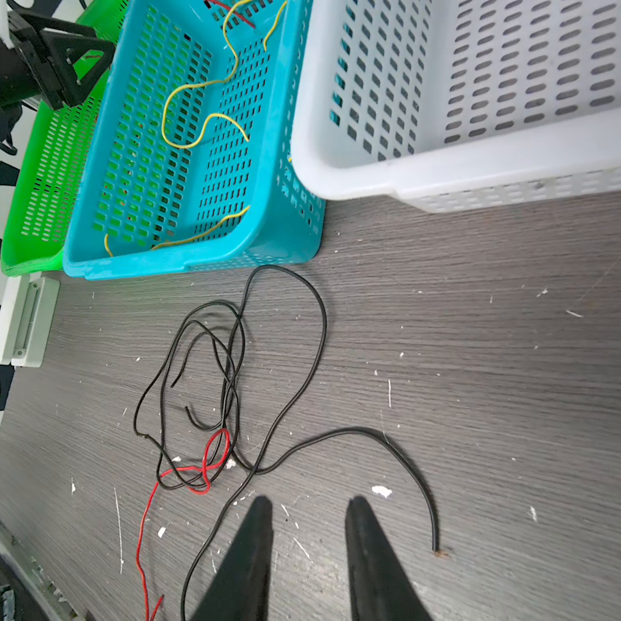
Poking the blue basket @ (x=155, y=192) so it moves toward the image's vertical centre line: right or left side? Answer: left
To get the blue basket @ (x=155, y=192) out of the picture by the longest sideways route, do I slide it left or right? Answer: right
